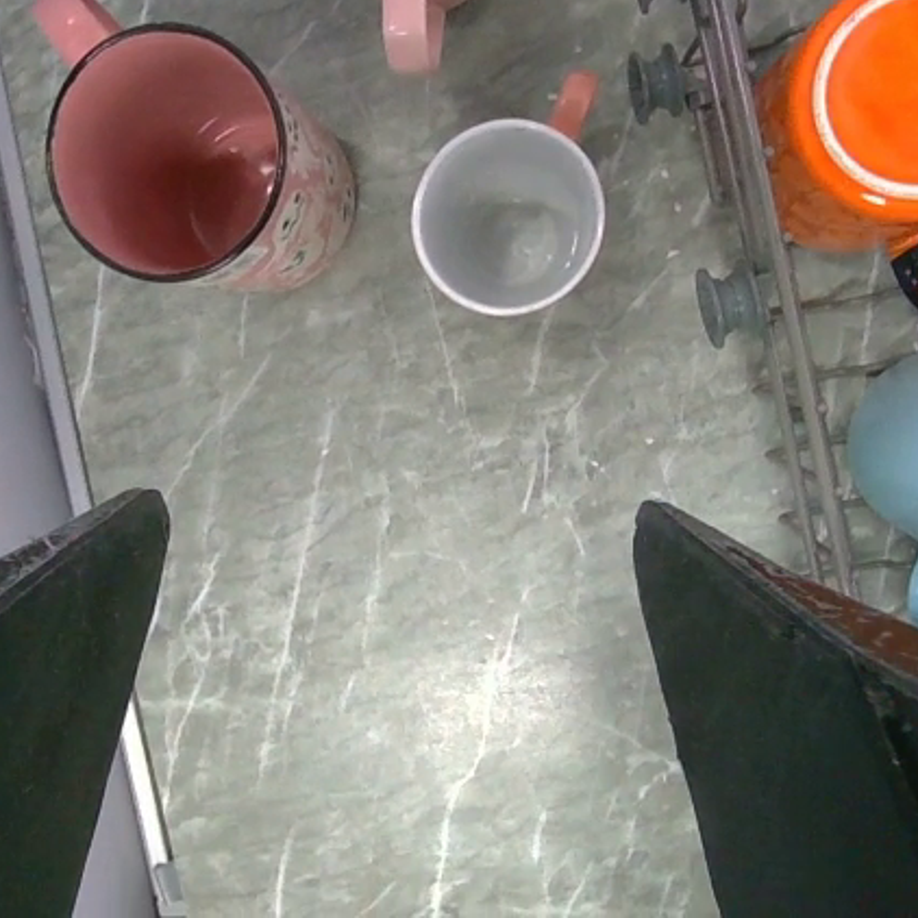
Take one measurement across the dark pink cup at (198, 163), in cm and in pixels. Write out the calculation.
Actual size ≈ 12.8 cm
Opposite edges: (54, 111), (350, 218)
Size in the image = √((350 - 54)² + (218 - 111)²) = 315 px
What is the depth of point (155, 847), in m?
0.452
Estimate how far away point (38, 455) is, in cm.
45.2
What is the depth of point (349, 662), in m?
0.418
